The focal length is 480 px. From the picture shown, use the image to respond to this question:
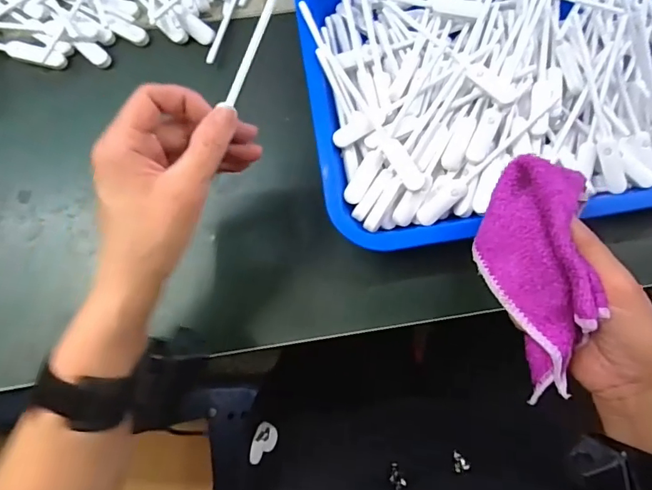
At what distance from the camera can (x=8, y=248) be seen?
415 mm

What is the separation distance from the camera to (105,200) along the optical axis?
284 mm

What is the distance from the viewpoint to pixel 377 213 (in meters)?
0.35

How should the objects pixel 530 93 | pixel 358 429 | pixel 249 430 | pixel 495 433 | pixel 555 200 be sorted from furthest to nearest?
pixel 249 430 → pixel 358 429 → pixel 495 433 → pixel 530 93 → pixel 555 200

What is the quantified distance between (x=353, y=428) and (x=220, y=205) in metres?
0.27

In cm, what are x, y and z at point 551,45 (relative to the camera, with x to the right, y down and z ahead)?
(18.6, -16.4, 36.5)

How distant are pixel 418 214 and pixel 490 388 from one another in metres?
0.20

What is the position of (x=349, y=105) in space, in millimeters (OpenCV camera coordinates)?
(20, -115, 381)

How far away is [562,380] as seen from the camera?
0.941 ft

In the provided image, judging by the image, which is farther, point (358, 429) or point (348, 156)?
point (358, 429)

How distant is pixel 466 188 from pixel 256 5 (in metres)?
0.27

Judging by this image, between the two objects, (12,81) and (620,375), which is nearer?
(620,375)

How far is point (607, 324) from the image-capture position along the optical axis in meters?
0.28

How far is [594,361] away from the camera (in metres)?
0.30

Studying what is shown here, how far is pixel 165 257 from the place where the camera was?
288 mm

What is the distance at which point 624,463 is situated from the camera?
0.982 ft

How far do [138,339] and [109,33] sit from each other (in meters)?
0.28

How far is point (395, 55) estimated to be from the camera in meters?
0.40

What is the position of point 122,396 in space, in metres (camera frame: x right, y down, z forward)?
(-0.127, 0.094, 0.322)

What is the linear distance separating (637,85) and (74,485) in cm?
50.1

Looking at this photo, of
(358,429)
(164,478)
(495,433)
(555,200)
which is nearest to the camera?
(555,200)

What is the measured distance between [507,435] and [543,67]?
0.31m

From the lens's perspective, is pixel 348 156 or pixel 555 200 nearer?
pixel 555 200
